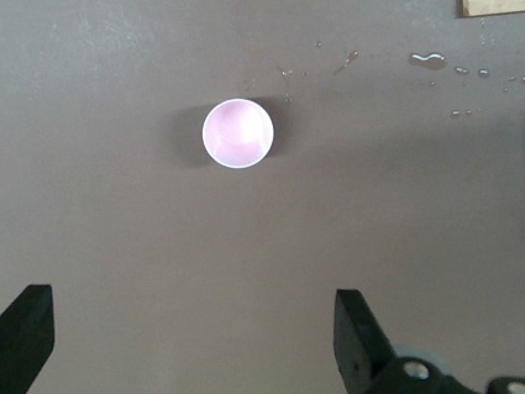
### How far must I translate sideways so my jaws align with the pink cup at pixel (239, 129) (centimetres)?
2.7 to the right

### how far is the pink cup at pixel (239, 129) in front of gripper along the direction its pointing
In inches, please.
17.4

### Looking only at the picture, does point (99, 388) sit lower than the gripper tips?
yes

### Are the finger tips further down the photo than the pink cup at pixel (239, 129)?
yes

